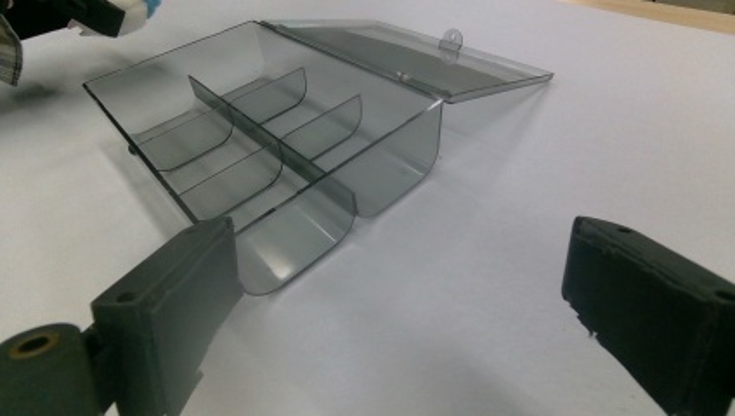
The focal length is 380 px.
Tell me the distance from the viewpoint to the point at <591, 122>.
Roughly 8.9 in
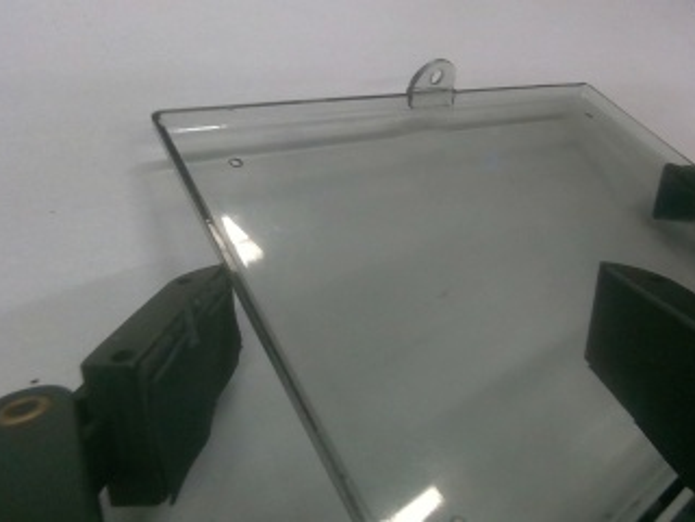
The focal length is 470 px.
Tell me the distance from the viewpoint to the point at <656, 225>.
Roughly 7.6 in
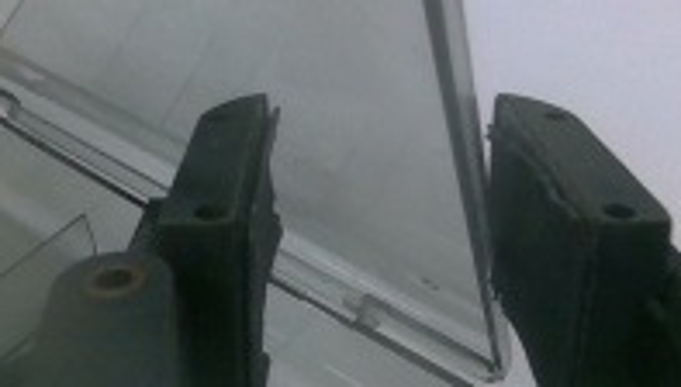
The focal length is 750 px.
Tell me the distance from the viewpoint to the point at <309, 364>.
Roughly 6.9 in
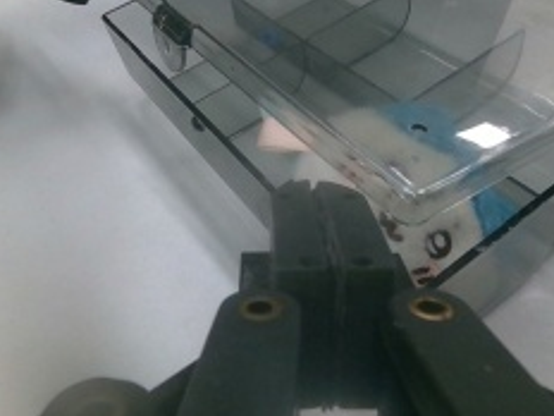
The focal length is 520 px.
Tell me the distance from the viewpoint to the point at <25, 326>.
Roughly 7.1 in
